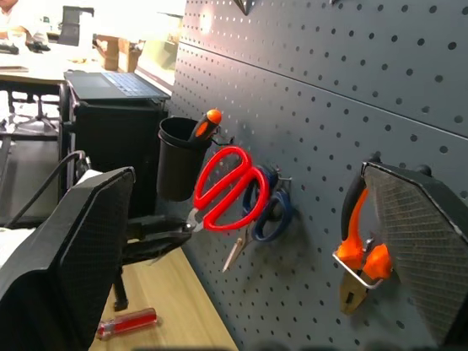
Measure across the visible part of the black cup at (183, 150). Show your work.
Physical size: about 13.2 cm
Edge pixels: (182, 201), (185, 118)
Apparent size = sqrt((185 - 182)^2 + (201 - 118)^2) = 83 px
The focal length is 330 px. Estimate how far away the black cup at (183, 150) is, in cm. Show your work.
Depth = focal length * physical size / apparent size = 330 * 13.2 / 83 = 52.5 cm
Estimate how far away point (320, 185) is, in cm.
34.3
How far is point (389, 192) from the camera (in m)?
0.092
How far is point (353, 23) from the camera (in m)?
0.309
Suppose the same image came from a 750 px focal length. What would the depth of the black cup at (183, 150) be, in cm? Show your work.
Depth = focal length * physical size / apparent size = 750 * 13.2 / 83 = 119.3 cm
